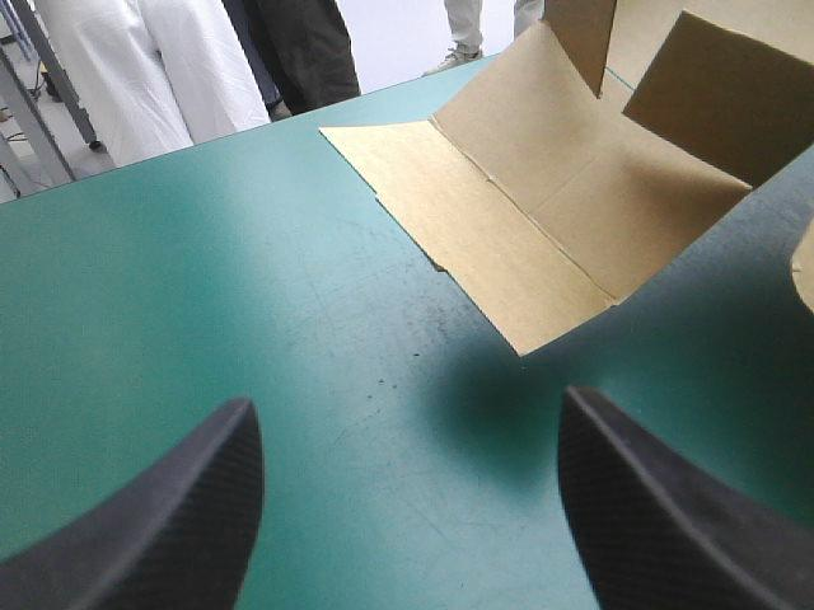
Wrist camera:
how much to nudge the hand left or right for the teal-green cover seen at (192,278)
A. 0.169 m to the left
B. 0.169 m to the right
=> A
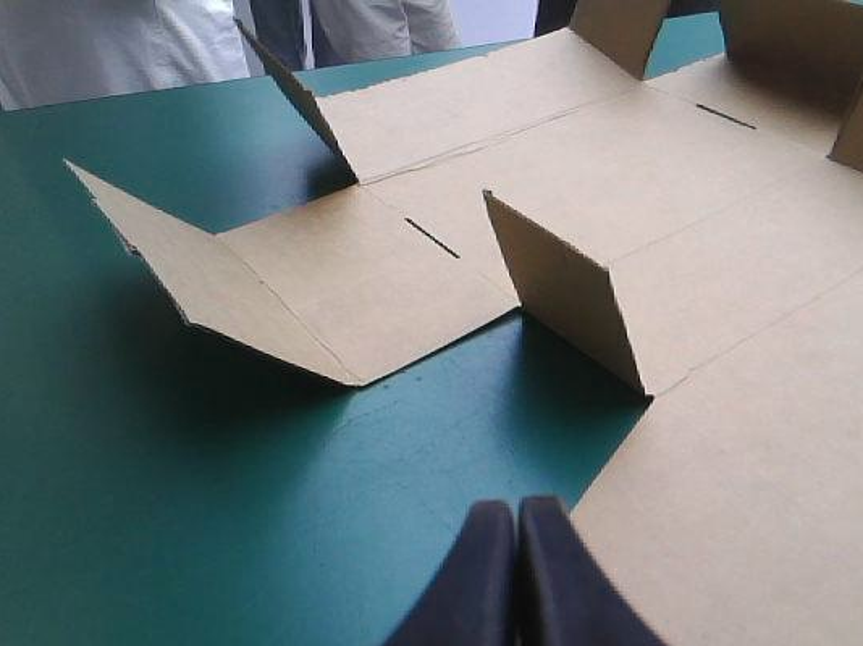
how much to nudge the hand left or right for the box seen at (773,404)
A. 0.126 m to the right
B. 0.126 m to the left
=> A
